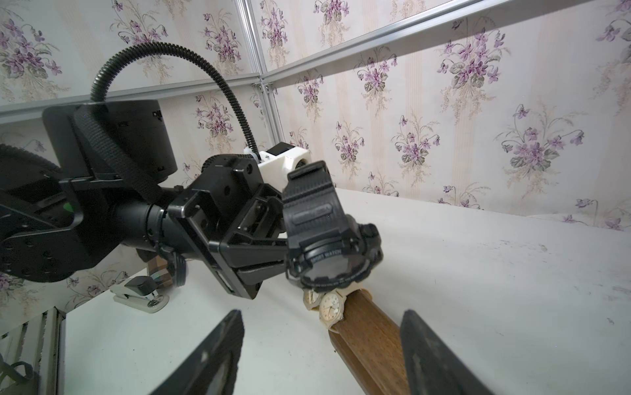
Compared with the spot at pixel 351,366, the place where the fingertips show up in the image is higher.
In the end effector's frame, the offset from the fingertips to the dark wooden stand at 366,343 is 5 cm right, 14 cm down and 8 cm forward.
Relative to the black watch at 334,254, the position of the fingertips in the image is lower.
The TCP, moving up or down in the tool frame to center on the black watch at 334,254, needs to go 2 cm up.
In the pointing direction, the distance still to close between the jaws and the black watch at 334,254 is 2 cm.
